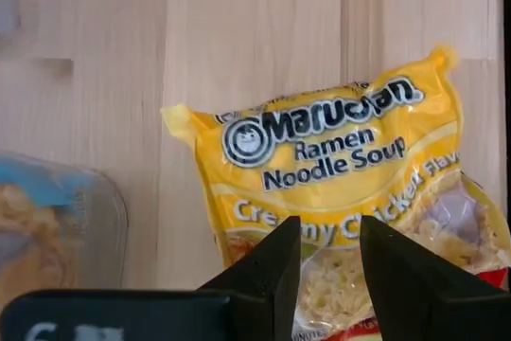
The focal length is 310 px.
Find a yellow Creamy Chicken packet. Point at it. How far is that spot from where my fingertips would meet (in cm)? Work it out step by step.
Where the fingertips would meet: at (329, 227), depth ≈ 11.0 cm
Yellow Creamy Chicken packet: at (345, 190), depth ≈ 13.2 cm
Ahead = object depth - fingertip depth = 13.2 - 11.0 = 2.2 cm
Right of the fingertips ≈ 0.9 cm
Down from the fingertips ≈ -1.2 cm
Straight-line distance = √(ahead² + right² + down²) = √(2.2² + 0.9² + (-1.2)²) = 2.7 cm
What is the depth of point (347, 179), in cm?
13.2
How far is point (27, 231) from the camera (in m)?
0.10
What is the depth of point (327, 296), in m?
0.13
